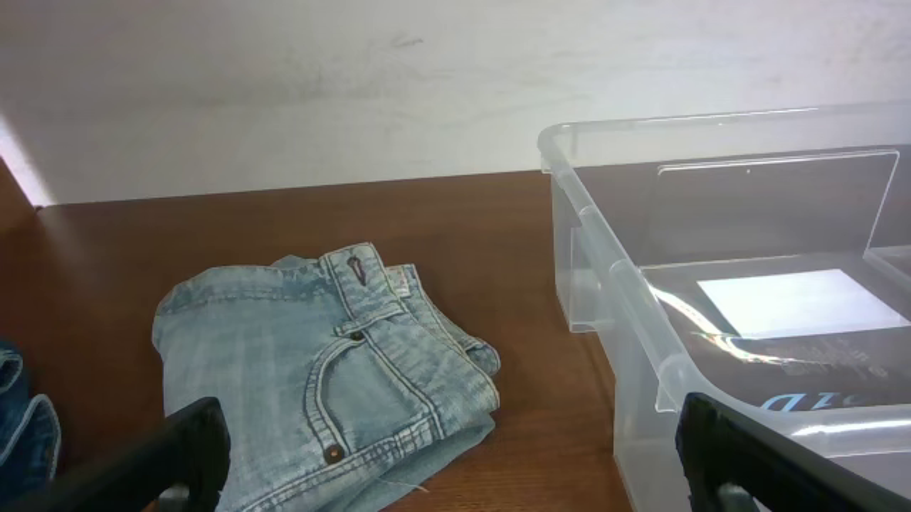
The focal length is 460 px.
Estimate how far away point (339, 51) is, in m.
0.537
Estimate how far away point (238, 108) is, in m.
0.567
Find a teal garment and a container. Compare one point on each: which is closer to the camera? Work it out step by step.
Teal garment: at (315, 340), depth ≈ 31.6 cm
Container: at (732, 214), depth ≈ 38.0 cm
Compare the depths: 31.6 < 38.0
Answer: teal garment
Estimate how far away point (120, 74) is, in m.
0.542
